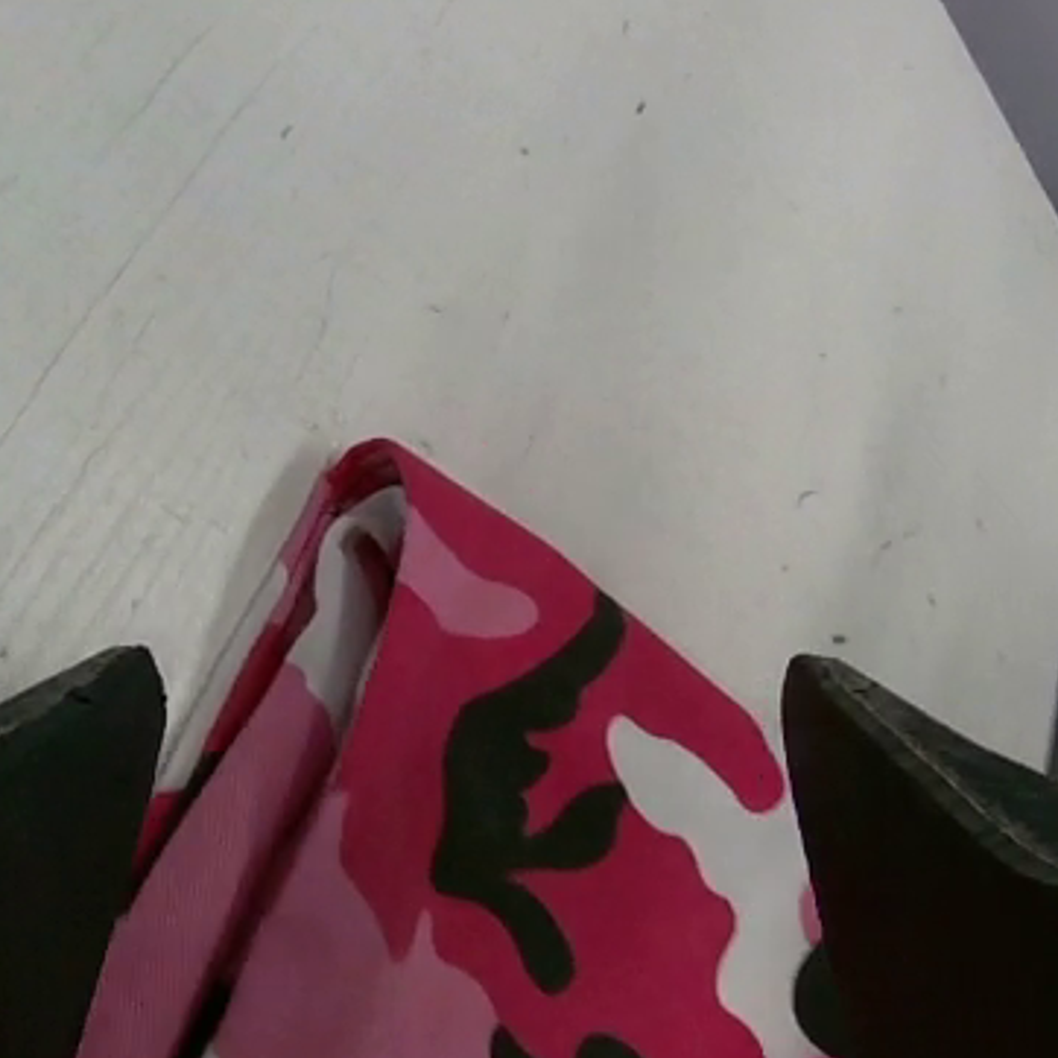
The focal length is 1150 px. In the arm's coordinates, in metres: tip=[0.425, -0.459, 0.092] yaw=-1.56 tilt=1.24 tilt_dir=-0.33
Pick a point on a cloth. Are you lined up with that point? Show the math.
Cloth: at (466, 965)
Spot straight below the gripper: (197, 708)
Offset right in the image ~ 0.053 m
Offset up in the image ~ -0.046 m
Image right, in the arm's axes = (cos(yaw), sin(yaw)) = (cos(-1.56), sin(-1.56)) = (0.011, -1.000)
Image up, in the arm's axes = (-sin(yaw), cos(yaw)) = (1.000, 0.011)
Move = offset right * image right + offset up * image up = 0.053 * (0.011, -1.000) + (-0.046) * (1.000, 0.011) = (-0.045, -0.054) m
Goal = tip + move = (0.425, -0.459) + (-0.045, -0.054) = (0.380, -0.513) m
Length of the move = sqrt((-0.045)**2 + (-0.054)**2) = 0.070 m
Lined up (within 0.02 m)? 0.070 >= 0.02, so no
